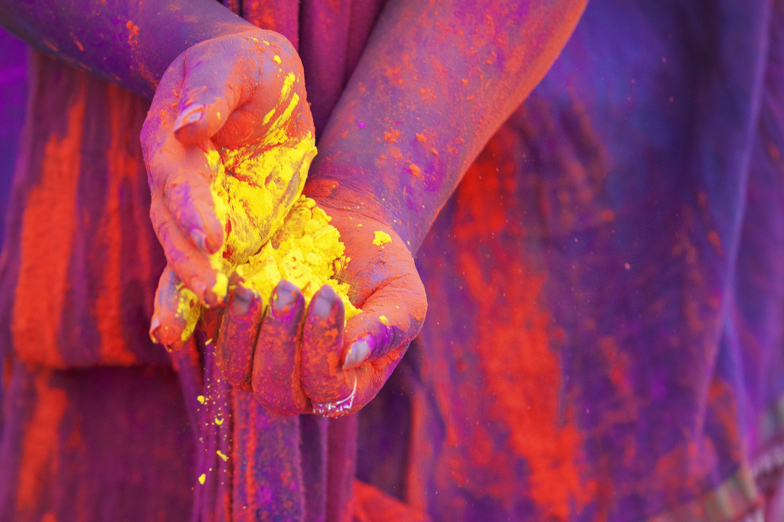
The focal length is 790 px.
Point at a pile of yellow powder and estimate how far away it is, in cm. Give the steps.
Pixel: (271, 218)
Opposite edges: (266, 303), (290, 73)
Apparent size = √((290 − 266)² + (303 − 73)²) = 231 px
True size ≈ 11.5 cm
Distance from the camera = focal length × true size / apparent size = 790 × 11.5 / 231 = 39.3 cm
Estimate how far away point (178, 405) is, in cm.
49.9
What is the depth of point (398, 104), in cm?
48.3
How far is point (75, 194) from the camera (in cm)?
47.0
